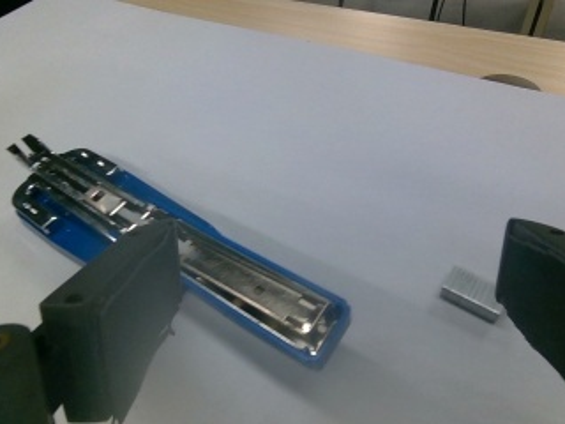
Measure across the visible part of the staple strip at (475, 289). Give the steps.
Actual size: about 1.6 cm
Endpoints: (466, 310), (482, 277)
Size in pixels = sqrt((482 - 466)^2 + (310 - 277)^2) = 37 px
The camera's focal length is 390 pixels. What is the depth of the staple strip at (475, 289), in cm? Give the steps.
Depth = focal length * actual size / size in pixels = 390 * 1.6 / 37 = 16.9 cm
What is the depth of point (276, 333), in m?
0.130
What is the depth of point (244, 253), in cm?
15.3
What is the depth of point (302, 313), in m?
0.129
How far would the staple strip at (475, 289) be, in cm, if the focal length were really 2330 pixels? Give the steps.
Depth = focal length * actual size / size in pixels = 2330 * 1.6 / 37 = 100.8 cm
